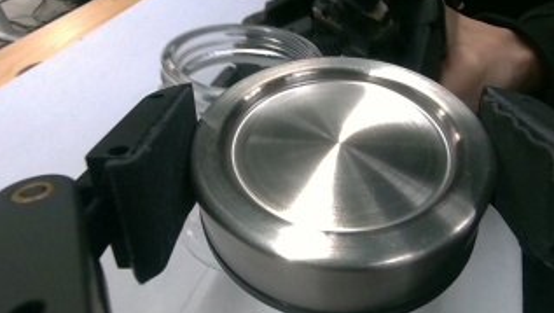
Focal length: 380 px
round brushed-steel lid position in the image:
(339,153)
the surface at (23,217) or the surface at (180,93) in front:
The surface at (23,217)
